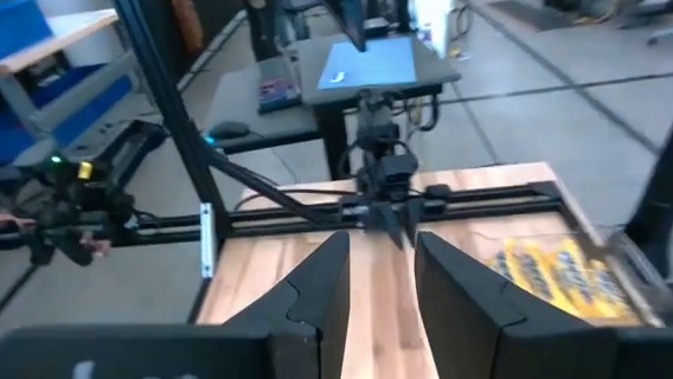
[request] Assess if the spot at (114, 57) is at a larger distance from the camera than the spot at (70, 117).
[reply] yes
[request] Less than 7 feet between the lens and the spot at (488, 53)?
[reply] no
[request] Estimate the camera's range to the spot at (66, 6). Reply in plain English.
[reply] I'd estimate 10.1 feet.
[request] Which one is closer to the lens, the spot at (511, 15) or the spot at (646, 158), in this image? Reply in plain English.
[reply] Going with the spot at (646, 158).
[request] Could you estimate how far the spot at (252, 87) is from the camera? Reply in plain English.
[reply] The spot at (252, 87) sits about 4.6 feet away.
